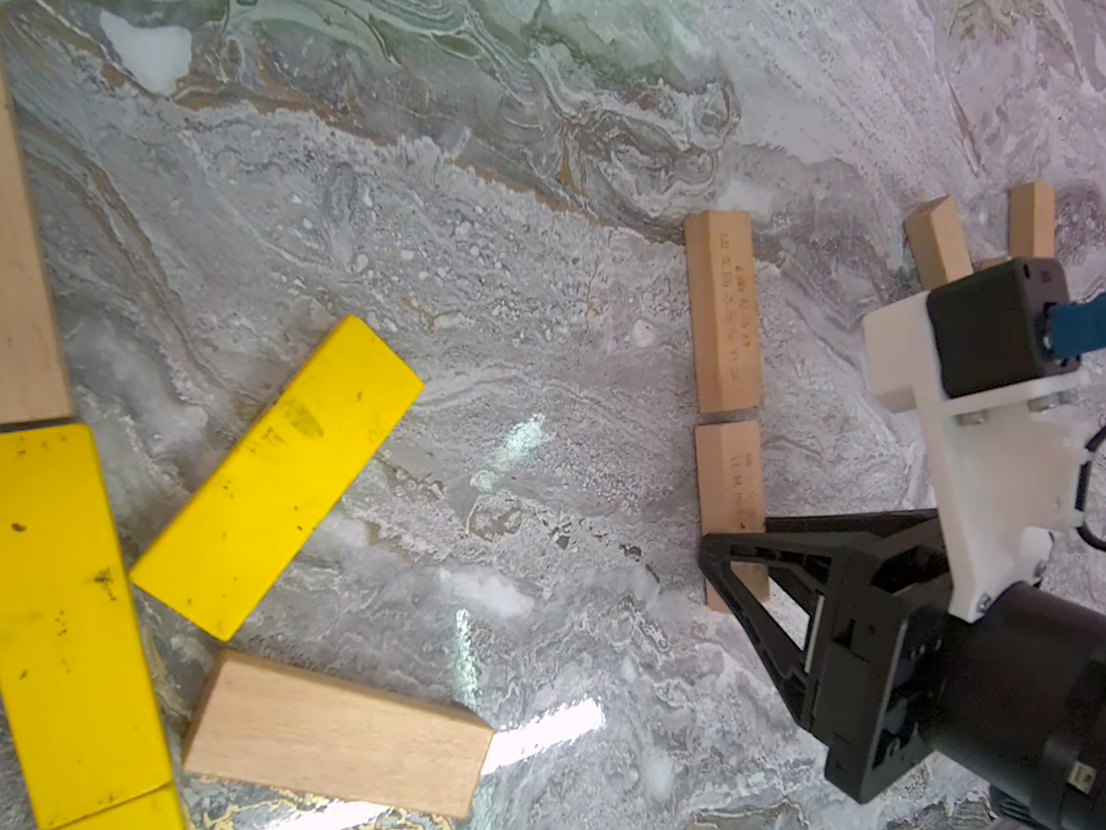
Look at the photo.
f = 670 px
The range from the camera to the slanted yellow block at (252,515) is 0.183 m.
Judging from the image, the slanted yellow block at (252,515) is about 0.089 m long.
